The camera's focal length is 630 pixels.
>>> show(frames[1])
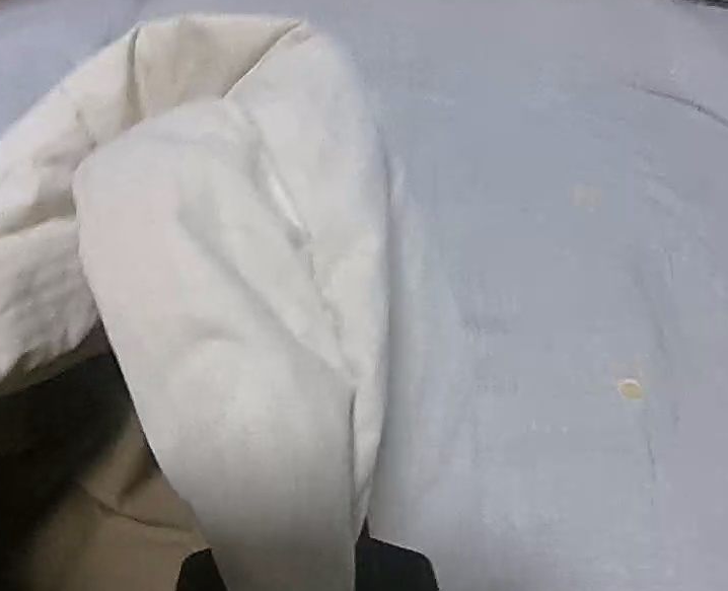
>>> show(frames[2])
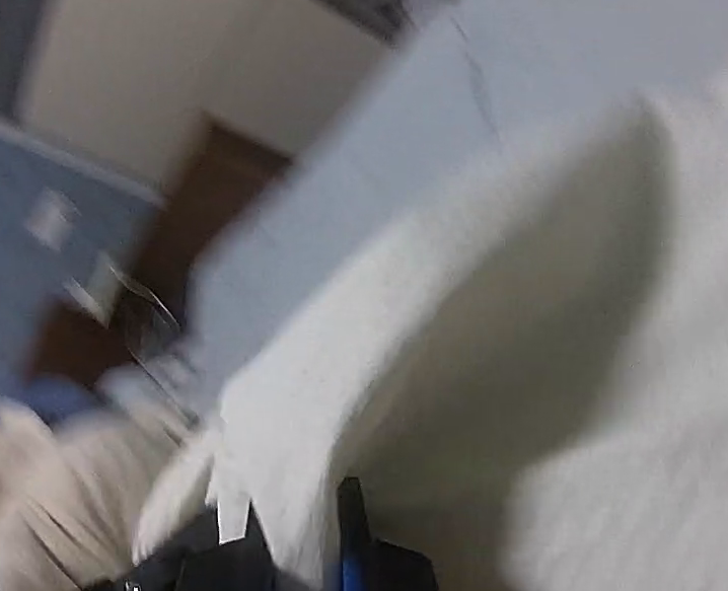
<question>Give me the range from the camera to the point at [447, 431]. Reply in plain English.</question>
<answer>I'd say 137 mm.</answer>
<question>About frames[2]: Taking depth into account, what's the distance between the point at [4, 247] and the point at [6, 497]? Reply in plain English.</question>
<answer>Estimated: 1062 mm.</answer>
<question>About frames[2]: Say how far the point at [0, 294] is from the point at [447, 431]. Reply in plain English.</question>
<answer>~1759 mm</answer>
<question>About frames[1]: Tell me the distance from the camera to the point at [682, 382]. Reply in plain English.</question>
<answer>Maybe 257 mm.</answer>
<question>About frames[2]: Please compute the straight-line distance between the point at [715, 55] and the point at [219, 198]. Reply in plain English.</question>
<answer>Just about 1070 mm.</answer>
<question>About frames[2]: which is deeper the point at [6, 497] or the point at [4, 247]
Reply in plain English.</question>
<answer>That would be the point at [4, 247].</answer>
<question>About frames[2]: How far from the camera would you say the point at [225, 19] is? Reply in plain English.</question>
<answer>Roughly 1467 mm from the viewpoint.</answer>
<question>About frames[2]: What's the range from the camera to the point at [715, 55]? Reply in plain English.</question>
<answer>Looks like 401 mm.</answer>
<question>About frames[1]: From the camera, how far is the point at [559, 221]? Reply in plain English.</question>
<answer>314 mm.</answer>
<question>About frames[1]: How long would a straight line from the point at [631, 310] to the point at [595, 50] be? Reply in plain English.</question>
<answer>Approximately 227 mm.</answer>
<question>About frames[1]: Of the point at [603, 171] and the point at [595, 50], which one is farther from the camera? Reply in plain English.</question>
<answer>The point at [595, 50] is more distant.</answer>
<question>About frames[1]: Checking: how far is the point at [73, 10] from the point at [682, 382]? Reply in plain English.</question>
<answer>I'd say 555 mm.</answer>
